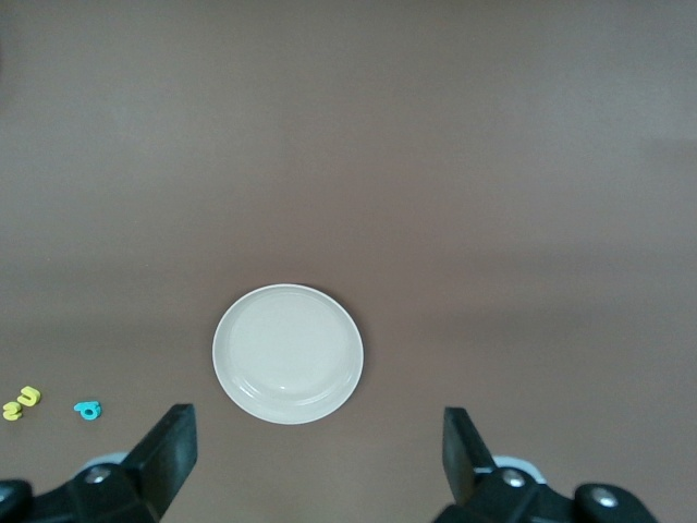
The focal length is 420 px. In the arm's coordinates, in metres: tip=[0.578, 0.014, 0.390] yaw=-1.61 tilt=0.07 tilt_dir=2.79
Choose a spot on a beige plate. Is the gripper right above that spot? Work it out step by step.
Beige plate: at (288, 353)
Going straight down, the gripper lands at: (346, 255)
Gap right in the picture ~ -0.081 m
Gap up in the picture ~ -0.135 m
Picture right, in the arm's axes = (cos(yaw), sin(yaw)) = (cos(-1.61), sin(-1.61)) = (-0.039, -0.999)
Picture up, in the arm's axes = (-sin(yaw), cos(yaw)) = (0.999, -0.039)
Move = gap right * picture right + gap up * picture up = -0.081 * (-0.039, -0.999) + (-0.135) * (0.999, -0.039) = (-0.132, 0.086) m
New position = tip + move = (0.578, 0.014) + (-0.132, 0.086) = (0.446, 0.100) m
Length of the move = sqrt((-0.132)**2 + 0.086**2) = 0.158 m
Lined up (within 0.02 m)? 0.158 >= 0.02, so no
